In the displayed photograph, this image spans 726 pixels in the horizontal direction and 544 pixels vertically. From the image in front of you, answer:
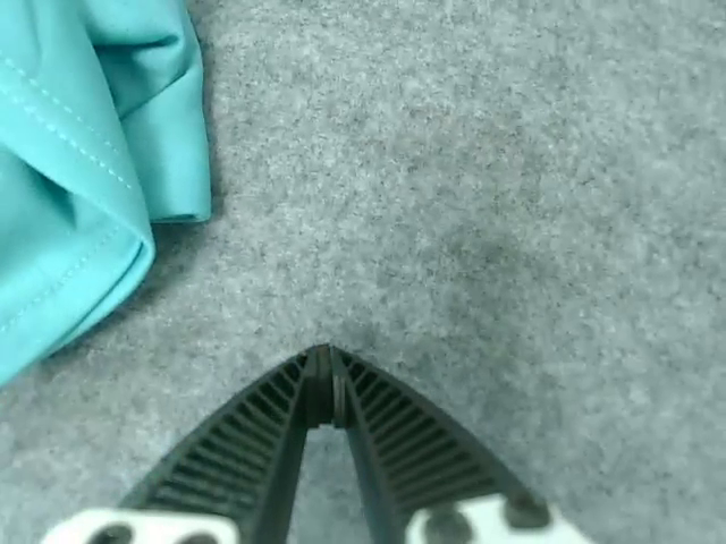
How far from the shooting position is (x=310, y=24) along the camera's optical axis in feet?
0.602

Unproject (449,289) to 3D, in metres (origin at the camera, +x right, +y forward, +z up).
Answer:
(0.028, 0.166, -0.005)

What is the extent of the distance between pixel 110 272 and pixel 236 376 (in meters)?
0.045

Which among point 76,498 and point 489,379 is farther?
point 489,379

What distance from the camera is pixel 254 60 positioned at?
0.569 ft

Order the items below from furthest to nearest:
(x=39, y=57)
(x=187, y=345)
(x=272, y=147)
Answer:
(x=272, y=147) → (x=187, y=345) → (x=39, y=57)

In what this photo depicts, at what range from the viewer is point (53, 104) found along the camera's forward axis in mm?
122

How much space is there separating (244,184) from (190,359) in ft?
0.189

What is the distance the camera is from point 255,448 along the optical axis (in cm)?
9.2

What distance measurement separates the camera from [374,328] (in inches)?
6.27

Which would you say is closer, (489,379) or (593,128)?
(489,379)

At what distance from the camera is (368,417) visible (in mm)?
103

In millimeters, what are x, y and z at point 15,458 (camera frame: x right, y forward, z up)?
(-92, 136, -49)

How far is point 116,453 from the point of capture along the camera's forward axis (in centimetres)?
13.9

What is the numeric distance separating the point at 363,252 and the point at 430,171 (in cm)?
3.8

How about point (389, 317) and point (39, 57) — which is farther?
point (389, 317)

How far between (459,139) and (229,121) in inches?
3.10

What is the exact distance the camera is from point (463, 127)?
18.1cm

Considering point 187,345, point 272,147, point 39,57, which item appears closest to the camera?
point 39,57

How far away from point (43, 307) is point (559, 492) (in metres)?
0.152

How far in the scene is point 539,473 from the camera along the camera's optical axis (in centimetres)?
15.5

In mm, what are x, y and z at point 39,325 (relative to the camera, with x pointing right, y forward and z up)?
(-79, 126, -13)

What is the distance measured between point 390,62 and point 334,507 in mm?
147
